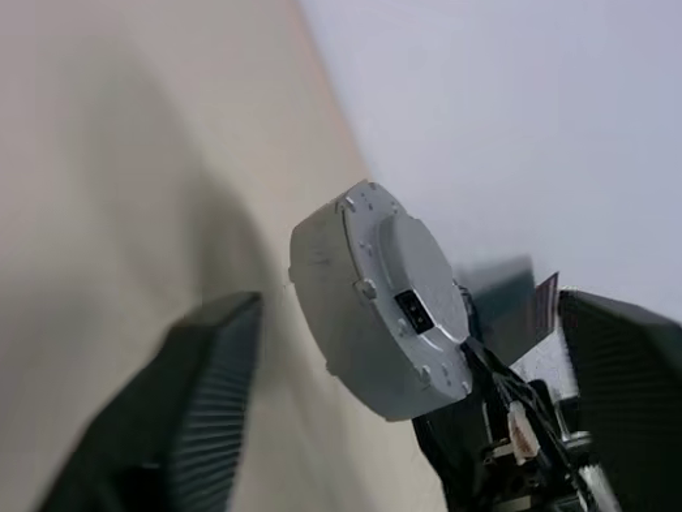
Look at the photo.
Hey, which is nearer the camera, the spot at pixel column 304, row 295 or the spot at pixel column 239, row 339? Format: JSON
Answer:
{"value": "spot at pixel column 239, row 339"}
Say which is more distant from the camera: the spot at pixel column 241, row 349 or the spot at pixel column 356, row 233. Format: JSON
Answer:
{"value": "spot at pixel column 356, row 233"}
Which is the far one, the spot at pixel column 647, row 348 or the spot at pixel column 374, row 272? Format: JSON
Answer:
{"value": "spot at pixel column 374, row 272"}
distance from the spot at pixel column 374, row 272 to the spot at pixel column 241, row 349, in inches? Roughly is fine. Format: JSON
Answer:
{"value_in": 3}
